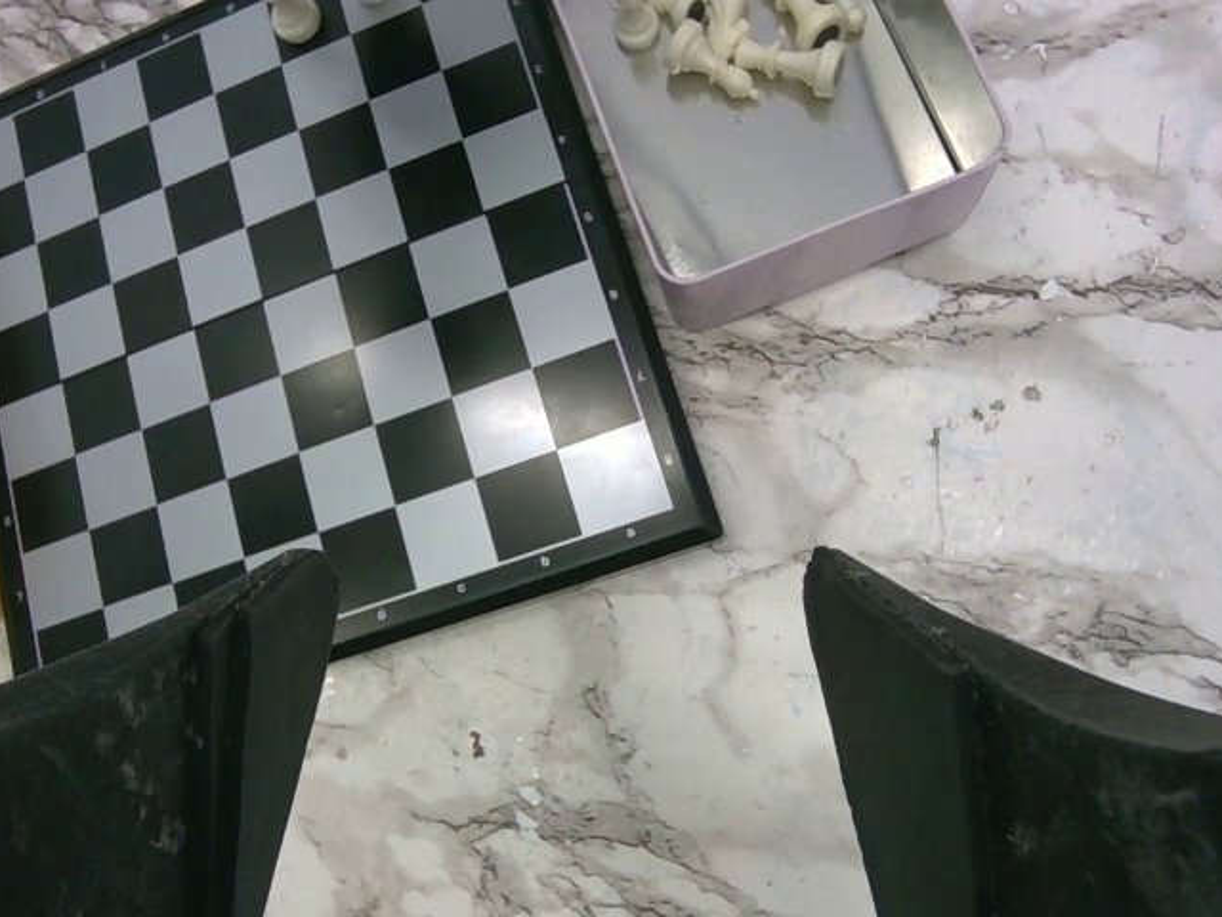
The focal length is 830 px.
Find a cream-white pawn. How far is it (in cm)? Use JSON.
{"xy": [812, 65], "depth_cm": 29.6}
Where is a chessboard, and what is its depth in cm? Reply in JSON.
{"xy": [312, 339], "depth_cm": 31.8}
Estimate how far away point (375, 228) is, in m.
0.32
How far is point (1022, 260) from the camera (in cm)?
28.9
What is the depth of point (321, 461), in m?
0.31
